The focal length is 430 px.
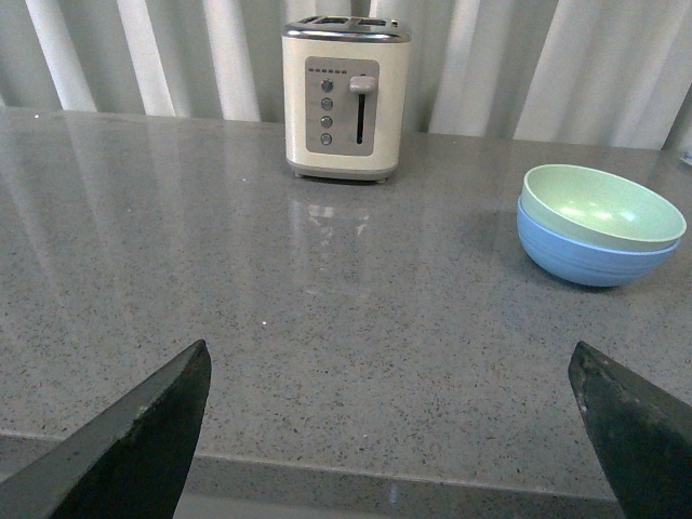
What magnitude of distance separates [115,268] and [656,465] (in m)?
0.416

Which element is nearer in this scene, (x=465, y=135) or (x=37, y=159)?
(x=37, y=159)

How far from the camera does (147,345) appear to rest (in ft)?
1.015

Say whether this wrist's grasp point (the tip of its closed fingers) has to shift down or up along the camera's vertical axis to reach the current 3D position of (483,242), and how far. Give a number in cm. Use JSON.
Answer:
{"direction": "up", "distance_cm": 4.6}

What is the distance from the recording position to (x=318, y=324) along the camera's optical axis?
0.334m

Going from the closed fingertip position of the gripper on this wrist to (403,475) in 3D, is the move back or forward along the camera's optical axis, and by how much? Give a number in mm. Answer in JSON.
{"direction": "forward", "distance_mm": 130}

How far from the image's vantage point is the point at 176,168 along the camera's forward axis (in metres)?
0.622

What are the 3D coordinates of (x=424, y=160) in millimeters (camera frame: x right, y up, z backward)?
(126, 168, -688)

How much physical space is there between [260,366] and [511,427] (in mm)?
166

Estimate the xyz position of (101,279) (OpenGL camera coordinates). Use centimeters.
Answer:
(-21.6, -1.2, -37.8)

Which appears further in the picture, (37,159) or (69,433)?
(37,159)

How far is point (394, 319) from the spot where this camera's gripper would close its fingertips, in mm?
244

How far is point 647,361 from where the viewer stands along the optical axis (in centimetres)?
31.0

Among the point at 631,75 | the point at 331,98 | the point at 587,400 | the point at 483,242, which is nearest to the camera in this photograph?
the point at 587,400

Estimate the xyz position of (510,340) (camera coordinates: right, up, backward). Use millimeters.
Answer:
(125, -56, -326)

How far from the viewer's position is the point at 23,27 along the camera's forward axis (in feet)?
2.608

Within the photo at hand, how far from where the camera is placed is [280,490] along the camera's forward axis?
240 mm

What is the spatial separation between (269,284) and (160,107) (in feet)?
2.085

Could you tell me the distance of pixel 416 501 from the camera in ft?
0.765

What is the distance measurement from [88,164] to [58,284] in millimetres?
328

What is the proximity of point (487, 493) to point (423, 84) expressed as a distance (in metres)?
0.711

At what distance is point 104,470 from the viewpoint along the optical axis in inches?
2.48

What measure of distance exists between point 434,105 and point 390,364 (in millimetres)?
615

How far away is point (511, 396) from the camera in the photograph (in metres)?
0.278

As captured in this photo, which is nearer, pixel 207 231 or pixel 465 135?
pixel 207 231

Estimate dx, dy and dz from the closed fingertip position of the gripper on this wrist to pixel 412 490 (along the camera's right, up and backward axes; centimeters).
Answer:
(2.7, -10.0, -13.0)

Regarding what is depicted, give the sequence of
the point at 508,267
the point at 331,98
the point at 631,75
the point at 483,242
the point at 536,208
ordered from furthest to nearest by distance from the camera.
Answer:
the point at 631,75
the point at 331,98
the point at 483,242
the point at 508,267
the point at 536,208
